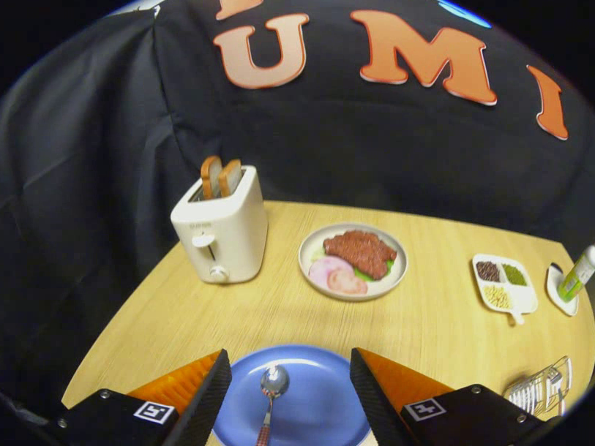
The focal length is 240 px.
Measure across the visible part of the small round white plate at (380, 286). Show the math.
True span ≈ 20.7 cm
Edges: (298, 261), (407, 261)
Span in the image = 407 − 298 = 109 px
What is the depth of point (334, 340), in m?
0.326
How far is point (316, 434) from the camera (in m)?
0.206
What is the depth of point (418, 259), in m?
0.435
